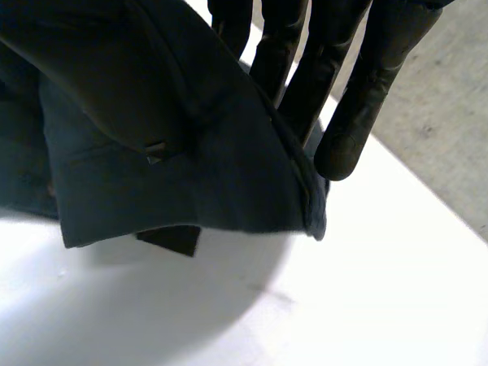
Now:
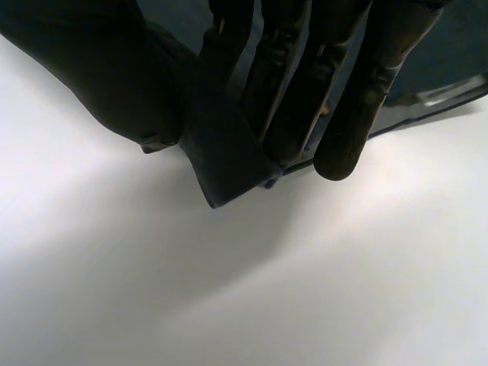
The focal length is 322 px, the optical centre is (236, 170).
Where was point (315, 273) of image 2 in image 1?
out of view
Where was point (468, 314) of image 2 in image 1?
out of view
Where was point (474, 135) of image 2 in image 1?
[383, 237]
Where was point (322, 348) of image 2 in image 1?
out of view
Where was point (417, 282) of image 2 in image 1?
out of view
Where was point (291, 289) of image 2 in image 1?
out of view
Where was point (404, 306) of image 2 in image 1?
out of view
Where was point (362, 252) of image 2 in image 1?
out of view
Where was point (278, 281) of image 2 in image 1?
out of view
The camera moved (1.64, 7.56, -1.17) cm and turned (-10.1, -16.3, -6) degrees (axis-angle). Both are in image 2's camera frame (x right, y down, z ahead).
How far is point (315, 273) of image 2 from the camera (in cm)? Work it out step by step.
Same point in image 1: out of view, so can't triangulate
Depth ≈ 17.9 cm
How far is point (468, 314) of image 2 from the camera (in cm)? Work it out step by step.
Same point in image 1: out of view, so can't triangulate
Depth ≈ 20.6 cm
